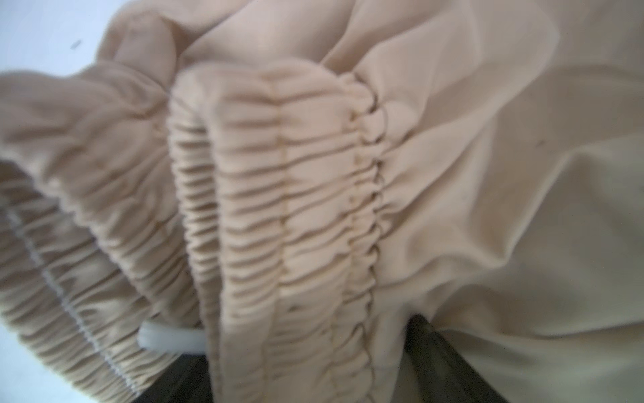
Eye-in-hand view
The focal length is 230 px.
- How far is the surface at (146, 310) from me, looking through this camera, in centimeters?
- 7.5 centimeters.
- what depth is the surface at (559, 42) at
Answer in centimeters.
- 7.6 centimeters.
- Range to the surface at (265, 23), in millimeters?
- 75 millimeters.
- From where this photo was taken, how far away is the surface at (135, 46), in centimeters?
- 7.1 centimeters.
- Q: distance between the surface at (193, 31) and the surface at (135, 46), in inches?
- 0.7 inches.
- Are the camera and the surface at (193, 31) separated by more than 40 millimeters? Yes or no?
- Yes.
